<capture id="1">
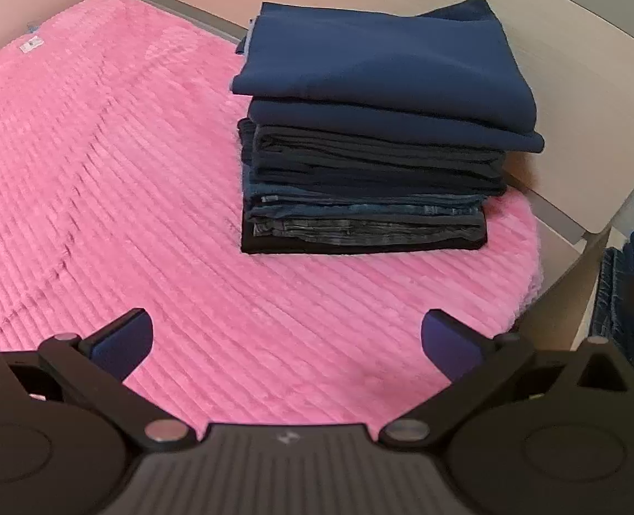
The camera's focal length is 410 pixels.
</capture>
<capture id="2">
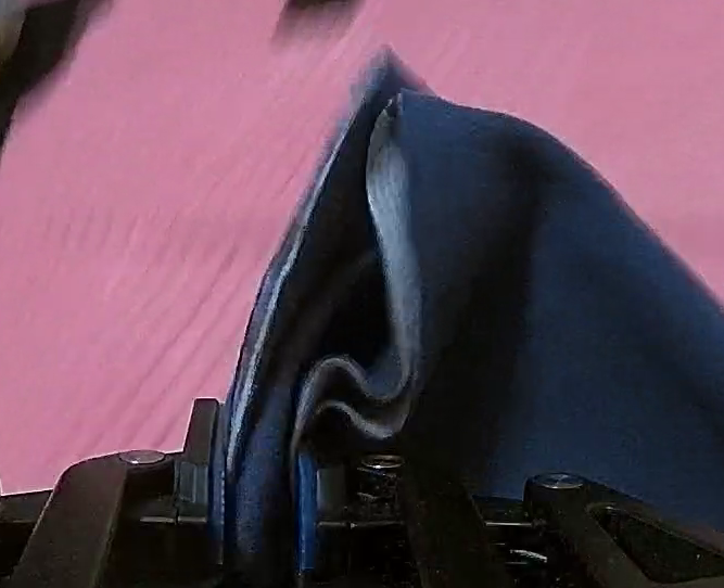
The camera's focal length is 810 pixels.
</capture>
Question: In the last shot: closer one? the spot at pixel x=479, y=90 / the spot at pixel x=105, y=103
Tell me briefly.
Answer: The spot at pixel x=479, y=90 is closer.

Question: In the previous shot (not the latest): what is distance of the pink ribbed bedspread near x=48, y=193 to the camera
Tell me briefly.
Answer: Around 44.5 centimeters.

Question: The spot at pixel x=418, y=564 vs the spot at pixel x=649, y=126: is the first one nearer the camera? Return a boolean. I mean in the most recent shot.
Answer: true

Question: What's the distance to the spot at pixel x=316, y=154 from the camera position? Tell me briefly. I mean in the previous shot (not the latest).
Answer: Its depth is about 35.4 centimeters.

